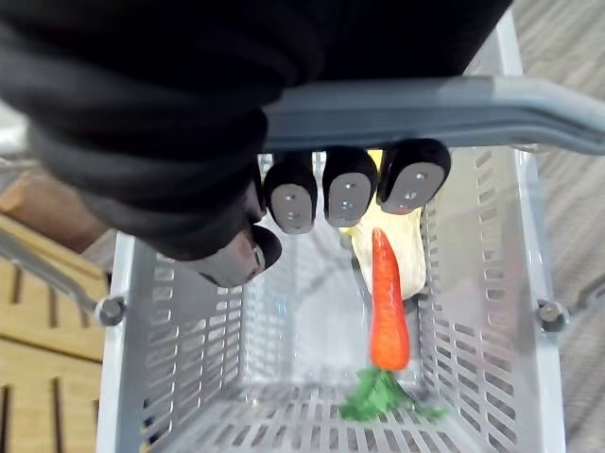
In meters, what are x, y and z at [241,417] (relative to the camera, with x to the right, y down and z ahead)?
(-0.047, 0.155, 0.244)

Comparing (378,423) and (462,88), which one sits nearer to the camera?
(462,88)

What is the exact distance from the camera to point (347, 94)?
64 millimetres

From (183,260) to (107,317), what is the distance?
12.2cm

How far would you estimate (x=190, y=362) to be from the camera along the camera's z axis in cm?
22.7

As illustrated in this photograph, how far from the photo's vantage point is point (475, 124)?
0.068m

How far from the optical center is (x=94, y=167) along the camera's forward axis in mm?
47

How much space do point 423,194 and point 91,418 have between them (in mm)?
676

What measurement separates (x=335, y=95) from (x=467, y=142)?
0.039m

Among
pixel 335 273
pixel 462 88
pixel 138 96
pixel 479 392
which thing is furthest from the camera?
pixel 335 273

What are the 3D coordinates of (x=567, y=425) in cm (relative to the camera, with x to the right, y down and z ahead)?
(37.8, 26.2, 38.4)

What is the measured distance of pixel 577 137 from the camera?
69mm

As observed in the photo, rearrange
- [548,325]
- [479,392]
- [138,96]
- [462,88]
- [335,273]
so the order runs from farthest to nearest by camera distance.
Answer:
[335,273] > [479,392] > [548,325] > [462,88] > [138,96]

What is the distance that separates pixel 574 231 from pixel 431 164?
641mm

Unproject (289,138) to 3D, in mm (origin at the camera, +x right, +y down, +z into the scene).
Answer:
(-2, -26, 73)

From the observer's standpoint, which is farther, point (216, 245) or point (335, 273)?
point (335, 273)

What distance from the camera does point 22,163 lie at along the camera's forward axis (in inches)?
2.98

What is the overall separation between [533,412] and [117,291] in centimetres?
23.9

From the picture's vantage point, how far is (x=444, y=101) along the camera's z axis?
6.4 cm

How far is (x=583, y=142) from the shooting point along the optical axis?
7.1cm

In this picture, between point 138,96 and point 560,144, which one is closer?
point 138,96

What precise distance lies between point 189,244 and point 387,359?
26.4cm

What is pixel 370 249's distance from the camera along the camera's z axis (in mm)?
298
